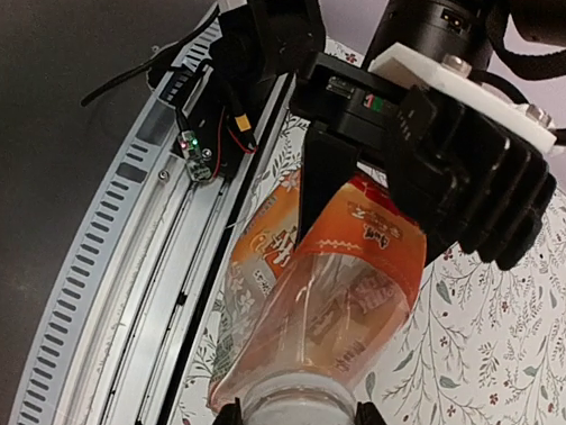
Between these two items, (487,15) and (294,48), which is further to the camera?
(294,48)

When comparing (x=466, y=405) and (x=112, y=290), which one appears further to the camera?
(x=466, y=405)

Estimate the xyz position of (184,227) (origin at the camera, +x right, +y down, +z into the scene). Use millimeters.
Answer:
(-92, 14, 352)

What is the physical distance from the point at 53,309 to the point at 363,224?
293 millimetres

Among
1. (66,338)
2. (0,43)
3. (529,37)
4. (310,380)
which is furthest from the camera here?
(0,43)

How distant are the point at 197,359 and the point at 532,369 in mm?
466

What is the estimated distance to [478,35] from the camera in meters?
0.135

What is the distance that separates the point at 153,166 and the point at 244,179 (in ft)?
0.304

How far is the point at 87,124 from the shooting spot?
349 millimetres

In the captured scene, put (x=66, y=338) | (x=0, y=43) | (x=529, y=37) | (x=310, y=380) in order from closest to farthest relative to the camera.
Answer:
(x=310, y=380) < (x=529, y=37) < (x=66, y=338) < (x=0, y=43)

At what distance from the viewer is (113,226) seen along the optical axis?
33.0 centimetres

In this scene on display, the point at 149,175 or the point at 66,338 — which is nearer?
the point at 66,338

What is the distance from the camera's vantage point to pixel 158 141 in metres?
0.369

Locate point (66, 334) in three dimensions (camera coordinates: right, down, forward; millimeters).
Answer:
(-190, 105, 287)

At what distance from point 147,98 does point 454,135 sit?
0.372m

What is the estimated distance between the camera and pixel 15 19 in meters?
0.351

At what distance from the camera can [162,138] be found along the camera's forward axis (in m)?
0.371

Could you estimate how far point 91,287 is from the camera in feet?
1.008

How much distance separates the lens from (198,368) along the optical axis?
1.041 ft

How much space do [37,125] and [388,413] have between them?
473 millimetres

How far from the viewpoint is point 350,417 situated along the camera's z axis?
82 mm

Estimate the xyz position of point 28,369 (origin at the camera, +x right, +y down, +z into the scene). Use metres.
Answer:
(-0.224, 0.135, 0.265)

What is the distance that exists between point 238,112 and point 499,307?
0.413 m
